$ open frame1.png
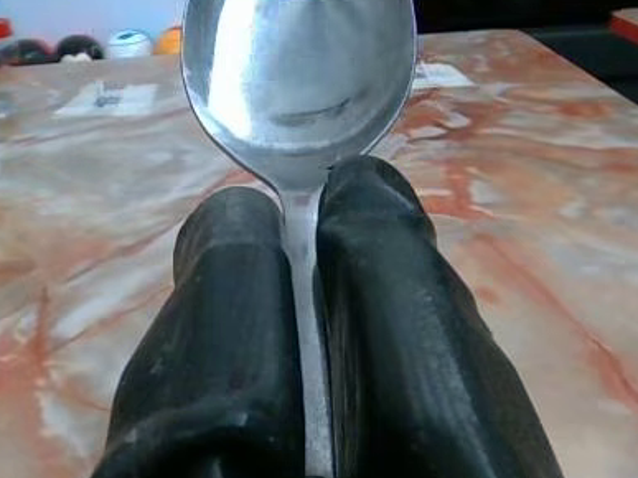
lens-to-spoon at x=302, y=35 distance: 11.5 cm.
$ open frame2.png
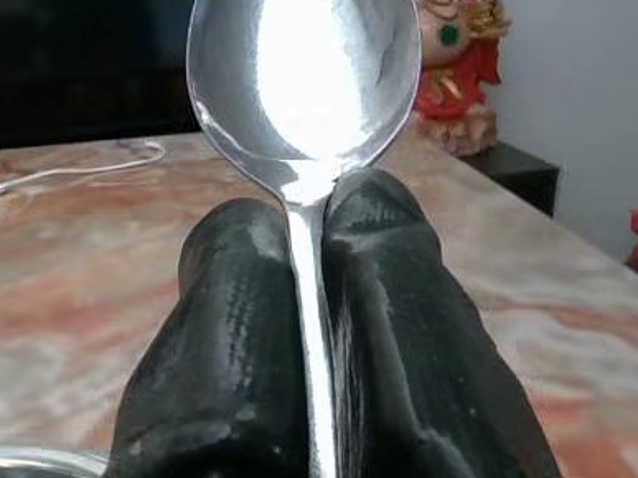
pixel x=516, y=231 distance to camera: 51.9 cm.
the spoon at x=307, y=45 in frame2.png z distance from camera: 12.0 cm.
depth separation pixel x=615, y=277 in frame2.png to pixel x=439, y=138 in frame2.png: 84.2 cm.
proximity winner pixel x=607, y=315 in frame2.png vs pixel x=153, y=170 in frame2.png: Pixel x=607, y=315 in frame2.png.
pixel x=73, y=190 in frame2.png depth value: 64.1 cm.
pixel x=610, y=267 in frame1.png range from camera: 33.5 cm.
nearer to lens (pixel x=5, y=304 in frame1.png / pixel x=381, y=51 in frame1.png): Pixel x=381, y=51 in frame1.png.
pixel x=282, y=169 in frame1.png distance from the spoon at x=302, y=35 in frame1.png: 2.3 cm.
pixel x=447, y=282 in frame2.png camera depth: 7.4 cm.
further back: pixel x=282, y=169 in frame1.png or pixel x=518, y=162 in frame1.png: Pixel x=518, y=162 in frame1.png.
